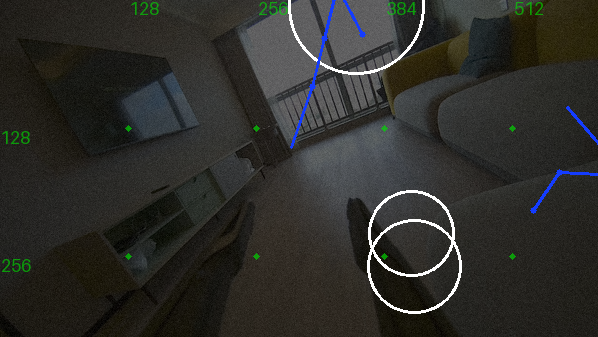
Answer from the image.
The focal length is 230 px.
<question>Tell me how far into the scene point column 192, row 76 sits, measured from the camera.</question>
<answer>270 cm.</answer>
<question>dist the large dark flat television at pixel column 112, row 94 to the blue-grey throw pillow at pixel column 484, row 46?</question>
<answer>250 cm.</answer>
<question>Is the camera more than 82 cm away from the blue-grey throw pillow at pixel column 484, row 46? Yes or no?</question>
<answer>Yes.</answer>
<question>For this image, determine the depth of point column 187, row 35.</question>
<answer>291 cm.</answer>
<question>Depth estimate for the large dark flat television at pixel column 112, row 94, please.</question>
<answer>162 cm.</answer>
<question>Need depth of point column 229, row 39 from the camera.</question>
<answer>334 cm.</answer>
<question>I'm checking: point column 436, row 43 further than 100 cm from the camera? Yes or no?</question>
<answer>Yes.</answer>
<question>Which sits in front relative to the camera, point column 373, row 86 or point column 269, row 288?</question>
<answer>Point column 269, row 288.</answer>
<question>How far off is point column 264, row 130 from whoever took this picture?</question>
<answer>321 cm.</answer>
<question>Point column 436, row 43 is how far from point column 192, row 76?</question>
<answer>288 cm.</answer>
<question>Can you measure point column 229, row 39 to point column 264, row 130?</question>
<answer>144 cm.</answer>
